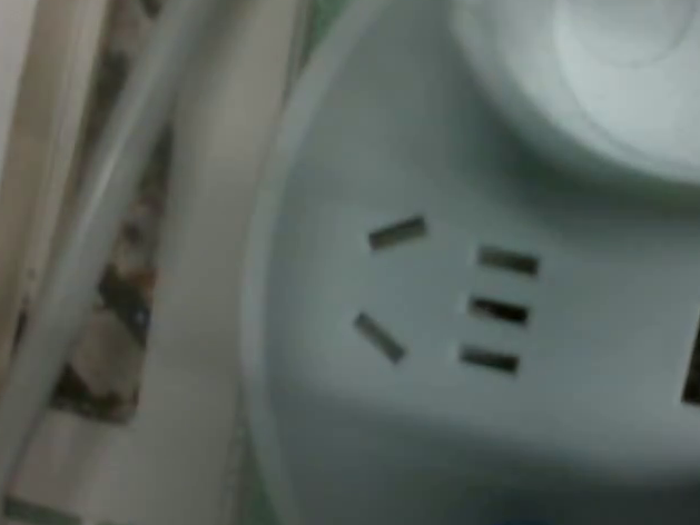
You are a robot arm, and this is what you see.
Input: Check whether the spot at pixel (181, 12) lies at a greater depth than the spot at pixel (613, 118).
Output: Yes.
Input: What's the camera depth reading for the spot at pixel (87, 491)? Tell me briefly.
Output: 174 millimetres.
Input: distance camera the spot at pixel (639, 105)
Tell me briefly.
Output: Maybe 118 millimetres.
